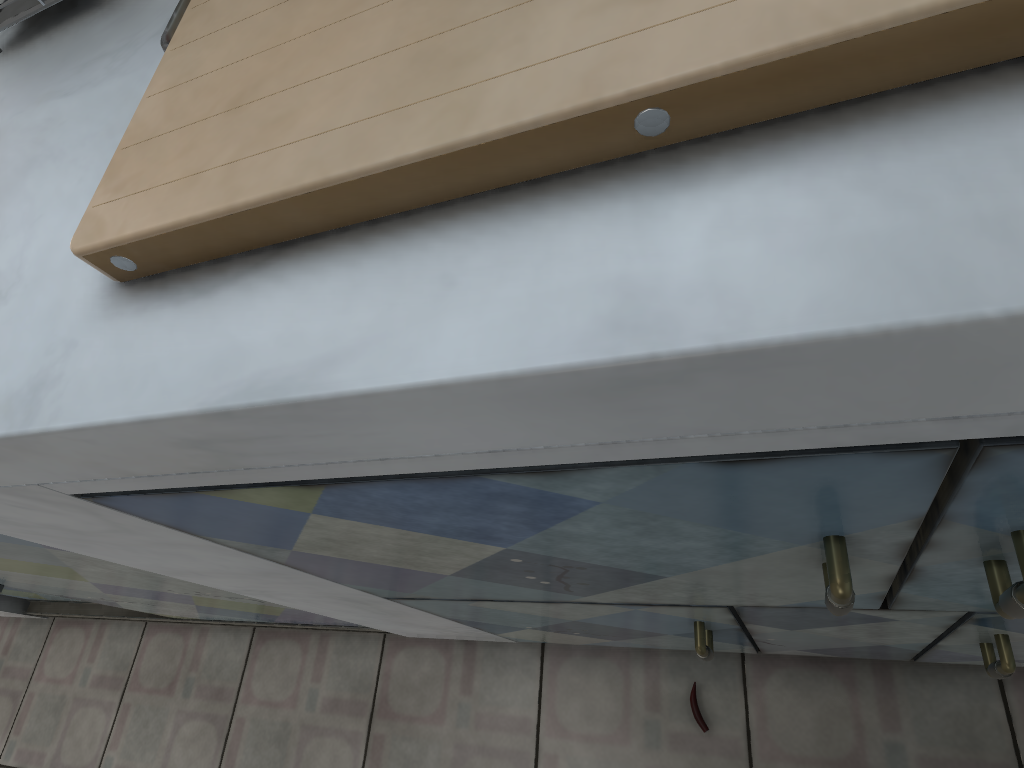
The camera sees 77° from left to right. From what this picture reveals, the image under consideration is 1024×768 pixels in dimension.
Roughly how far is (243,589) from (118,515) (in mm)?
298

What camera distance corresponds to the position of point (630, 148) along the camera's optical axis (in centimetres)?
21.1

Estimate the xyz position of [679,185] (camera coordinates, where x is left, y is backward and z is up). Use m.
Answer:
(-0.053, -0.202, 0.063)

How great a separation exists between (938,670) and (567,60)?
834 millimetres

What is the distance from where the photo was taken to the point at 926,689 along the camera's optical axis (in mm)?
735

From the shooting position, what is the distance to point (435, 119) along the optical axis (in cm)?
22.6

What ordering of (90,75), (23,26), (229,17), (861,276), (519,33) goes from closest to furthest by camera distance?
(861,276) → (519,33) → (229,17) → (90,75) → (23,26)

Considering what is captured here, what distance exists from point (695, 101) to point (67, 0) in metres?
0.65

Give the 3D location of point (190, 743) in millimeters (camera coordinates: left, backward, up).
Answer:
(542, -1076, -606)

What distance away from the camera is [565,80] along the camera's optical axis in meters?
0.21

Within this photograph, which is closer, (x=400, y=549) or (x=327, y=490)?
(x=327, y=490)

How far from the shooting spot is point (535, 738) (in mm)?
872

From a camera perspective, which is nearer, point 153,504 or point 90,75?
point 153,504

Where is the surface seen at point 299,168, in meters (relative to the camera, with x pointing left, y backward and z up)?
(0.082, -0.246, 0.083)

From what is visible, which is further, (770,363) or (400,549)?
(400,549)

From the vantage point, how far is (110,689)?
3.918ft

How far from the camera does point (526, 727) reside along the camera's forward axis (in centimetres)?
88.3

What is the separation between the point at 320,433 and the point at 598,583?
0.29 m

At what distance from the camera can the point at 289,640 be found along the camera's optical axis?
3.585 feet

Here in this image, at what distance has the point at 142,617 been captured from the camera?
46.05 inches

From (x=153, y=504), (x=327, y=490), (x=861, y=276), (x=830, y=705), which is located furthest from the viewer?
(x=830, y=705)

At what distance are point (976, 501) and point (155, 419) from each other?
0.33 meters

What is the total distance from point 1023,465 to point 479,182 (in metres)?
0.21
